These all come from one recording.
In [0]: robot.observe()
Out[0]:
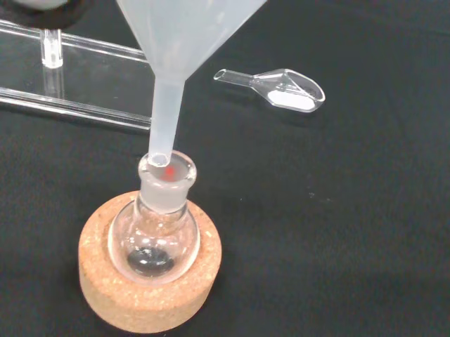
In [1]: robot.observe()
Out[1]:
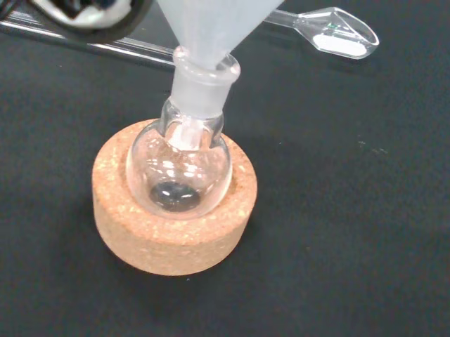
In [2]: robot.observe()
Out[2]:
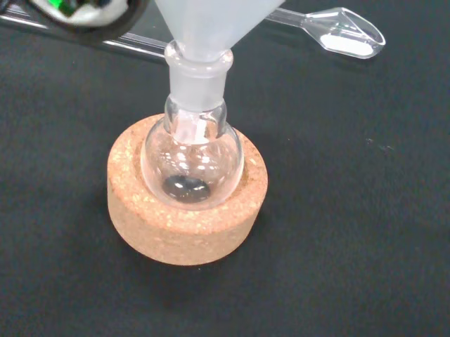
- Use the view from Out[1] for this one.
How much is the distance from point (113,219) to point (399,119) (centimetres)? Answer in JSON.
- {"value_cm": 23}
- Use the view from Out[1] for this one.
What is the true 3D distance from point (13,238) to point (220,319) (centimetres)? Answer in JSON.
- {"value_cm": 10}
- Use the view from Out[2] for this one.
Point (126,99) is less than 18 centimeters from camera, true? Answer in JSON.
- {"value": false}
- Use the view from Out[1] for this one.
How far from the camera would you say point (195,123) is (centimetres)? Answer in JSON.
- {"value_cm": 17}
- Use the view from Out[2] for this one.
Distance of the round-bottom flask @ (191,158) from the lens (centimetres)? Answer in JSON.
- {"value_cm": 19}
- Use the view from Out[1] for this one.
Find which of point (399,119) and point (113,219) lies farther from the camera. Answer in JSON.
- {"value": "point (399,119)"}
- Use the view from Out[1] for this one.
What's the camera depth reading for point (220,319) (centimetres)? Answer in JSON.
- {"value_cm": 20}
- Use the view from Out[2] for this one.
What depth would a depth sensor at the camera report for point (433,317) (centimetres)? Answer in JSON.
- {"value_cm": 22}
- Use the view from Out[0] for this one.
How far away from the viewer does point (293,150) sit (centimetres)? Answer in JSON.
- {"value_cm": 37}
